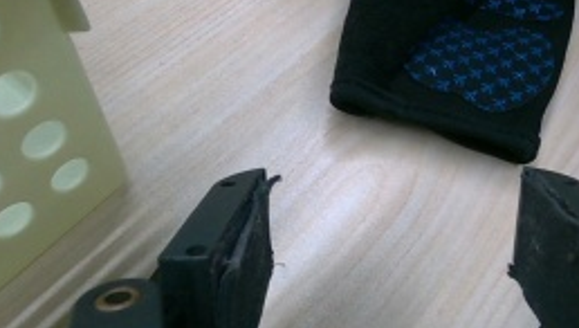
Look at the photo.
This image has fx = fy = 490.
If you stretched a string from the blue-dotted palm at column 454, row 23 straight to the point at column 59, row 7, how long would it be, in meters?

0.132 meters

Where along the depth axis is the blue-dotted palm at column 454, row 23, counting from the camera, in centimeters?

17.3 centimeters

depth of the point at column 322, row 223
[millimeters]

140 millimeters

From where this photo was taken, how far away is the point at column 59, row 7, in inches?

3.6 inches

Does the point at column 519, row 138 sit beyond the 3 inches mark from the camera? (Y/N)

Y

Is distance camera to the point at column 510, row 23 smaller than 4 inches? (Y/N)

N

